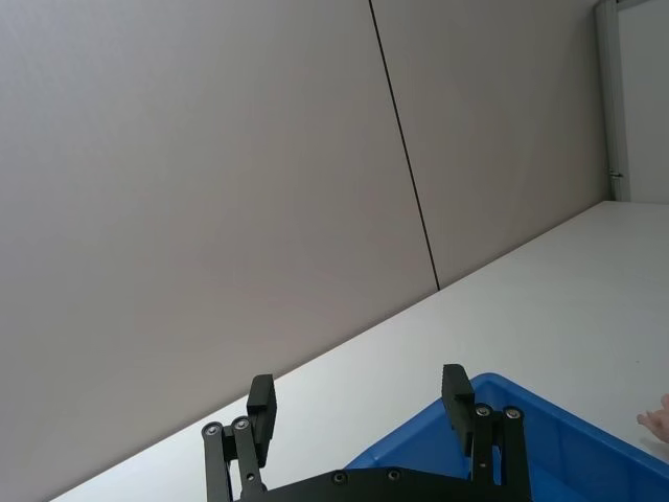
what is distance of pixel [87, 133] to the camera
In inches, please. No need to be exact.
17
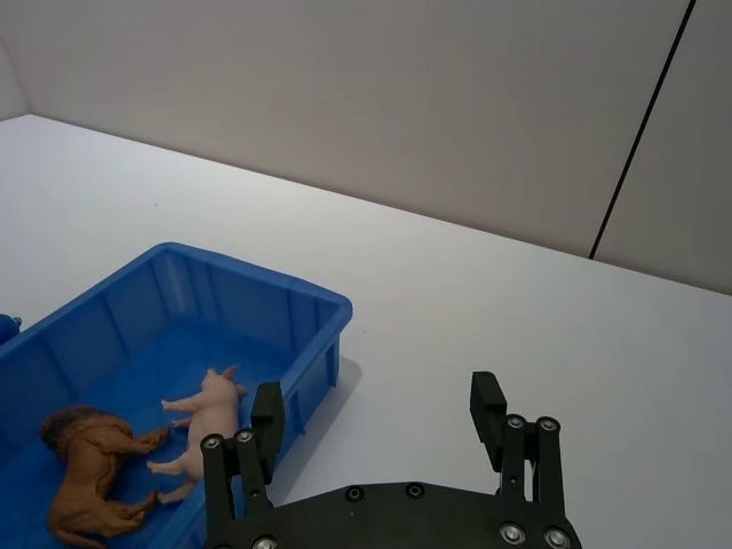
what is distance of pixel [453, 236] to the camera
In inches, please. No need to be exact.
21
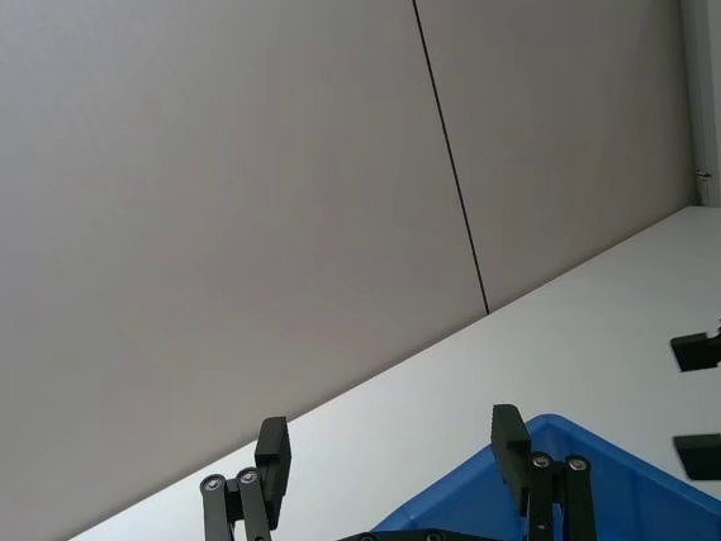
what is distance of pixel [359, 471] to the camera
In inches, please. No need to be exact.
18
